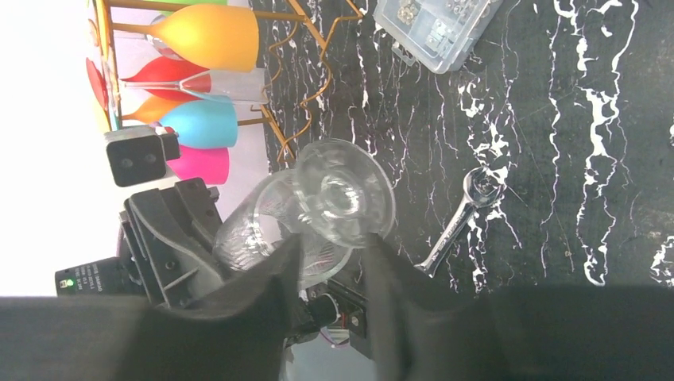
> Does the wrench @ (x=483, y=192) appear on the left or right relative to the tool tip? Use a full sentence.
Relative to my fingers, the wrench @ (x=483, y=192) is on my right.
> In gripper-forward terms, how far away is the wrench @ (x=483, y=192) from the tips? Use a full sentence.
The forward offset of the wrench @ (x=483, y=192) from the gripper's fingertips along the tool axis is 7.4 inches.
